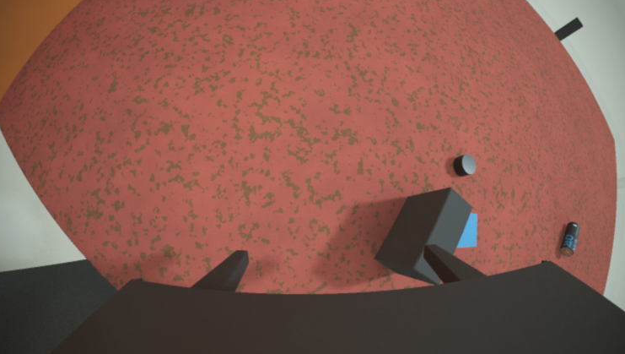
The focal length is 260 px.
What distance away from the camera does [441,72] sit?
0.26 meters

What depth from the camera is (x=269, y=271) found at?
183 mm

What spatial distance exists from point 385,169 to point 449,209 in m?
0.07

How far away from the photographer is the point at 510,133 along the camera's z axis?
10.53 inches

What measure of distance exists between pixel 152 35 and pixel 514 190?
1.437 ft

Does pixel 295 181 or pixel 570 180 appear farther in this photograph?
pixel 570 180

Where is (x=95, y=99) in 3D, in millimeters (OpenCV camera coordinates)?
(-201, -75, 175)

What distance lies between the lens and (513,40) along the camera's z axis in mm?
324

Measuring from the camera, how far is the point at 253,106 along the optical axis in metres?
0.20

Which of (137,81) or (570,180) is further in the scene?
(570,180)

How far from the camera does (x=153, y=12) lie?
0.20m

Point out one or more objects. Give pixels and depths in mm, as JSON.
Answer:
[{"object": "battery", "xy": [569, 239], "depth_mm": 248}, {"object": "box", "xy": [422, 228], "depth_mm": 162}, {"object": "cap", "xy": [464, 165], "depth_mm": 221}]

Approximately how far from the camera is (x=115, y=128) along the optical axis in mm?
176

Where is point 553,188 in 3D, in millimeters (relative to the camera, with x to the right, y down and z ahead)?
(369, 13, 277)

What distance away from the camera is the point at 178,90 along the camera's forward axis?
193 mm

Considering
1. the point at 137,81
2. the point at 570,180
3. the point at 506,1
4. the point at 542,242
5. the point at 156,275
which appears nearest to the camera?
the point at 156,275

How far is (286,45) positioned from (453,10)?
0.901 feet

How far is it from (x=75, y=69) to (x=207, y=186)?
205 mm
